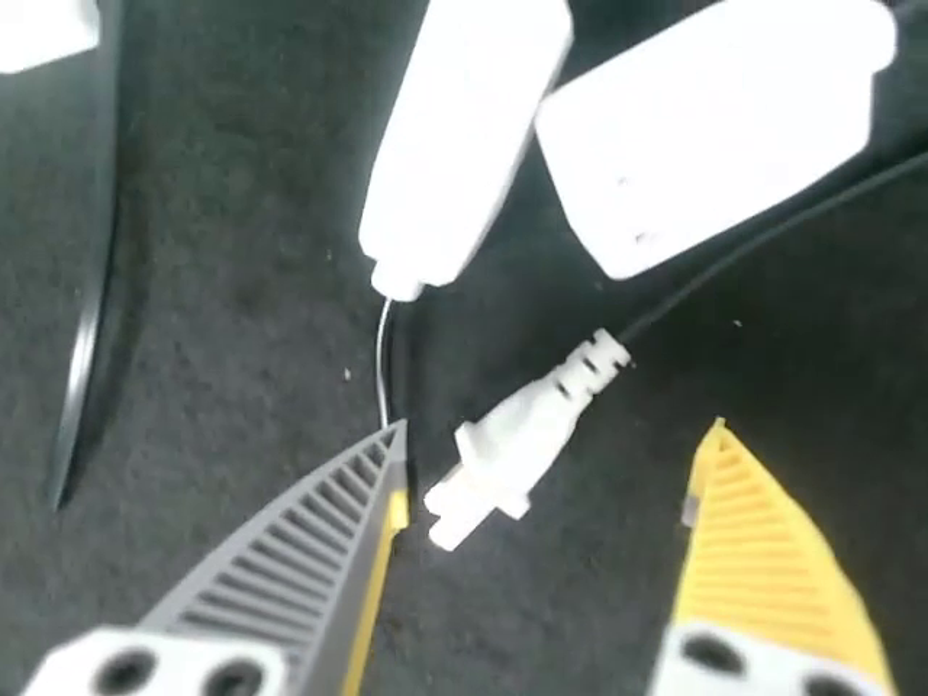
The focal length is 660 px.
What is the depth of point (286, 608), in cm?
8.3
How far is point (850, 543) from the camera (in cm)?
13.5
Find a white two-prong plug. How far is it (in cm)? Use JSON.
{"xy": [508, 442], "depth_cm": 12.9}
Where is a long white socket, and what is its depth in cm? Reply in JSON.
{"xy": [464, 138], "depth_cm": 10.6}
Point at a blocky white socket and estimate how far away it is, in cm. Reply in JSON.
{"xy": [718, 129], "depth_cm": 10.4}
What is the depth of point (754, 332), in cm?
13.0
